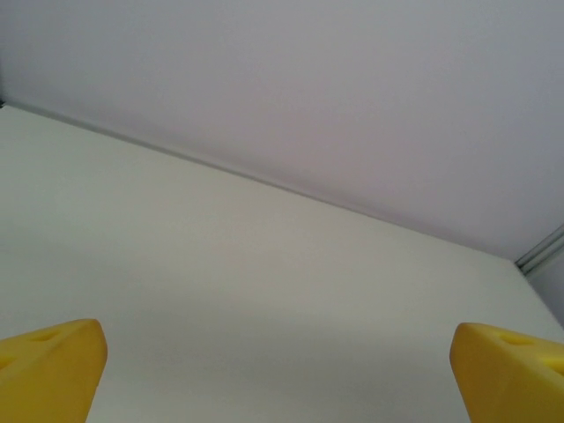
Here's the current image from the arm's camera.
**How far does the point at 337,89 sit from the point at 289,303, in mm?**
367 mm.

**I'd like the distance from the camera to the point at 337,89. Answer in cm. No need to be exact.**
59 cm.

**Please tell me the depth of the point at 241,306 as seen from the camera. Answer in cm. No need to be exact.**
43 cm.

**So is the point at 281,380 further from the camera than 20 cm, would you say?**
Yes.

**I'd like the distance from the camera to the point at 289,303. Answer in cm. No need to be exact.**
46 cm.

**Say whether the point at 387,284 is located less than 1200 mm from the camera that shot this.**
Yes.

